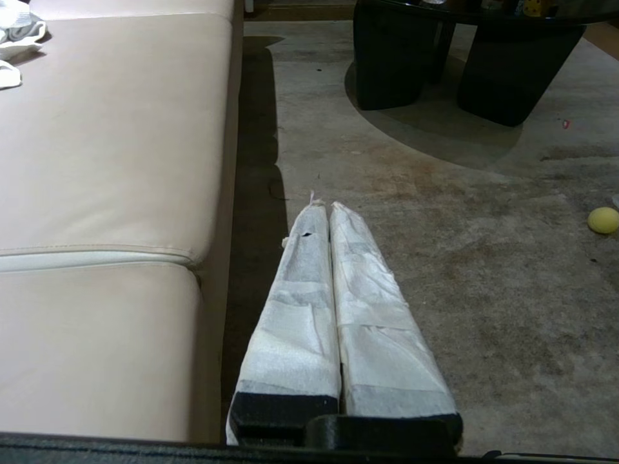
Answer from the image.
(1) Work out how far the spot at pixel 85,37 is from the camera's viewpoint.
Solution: I'd estimate 0.79 m.
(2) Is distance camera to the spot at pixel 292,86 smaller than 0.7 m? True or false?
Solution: false
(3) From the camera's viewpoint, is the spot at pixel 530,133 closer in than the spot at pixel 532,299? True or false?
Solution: false
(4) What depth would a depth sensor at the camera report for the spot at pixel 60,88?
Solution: Somewhere near 0.64 m.
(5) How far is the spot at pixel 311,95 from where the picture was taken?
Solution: I'd say 1.56 m.
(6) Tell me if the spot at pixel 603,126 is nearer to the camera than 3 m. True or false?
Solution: true
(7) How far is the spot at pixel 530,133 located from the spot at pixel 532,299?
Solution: 0.72 m or so.
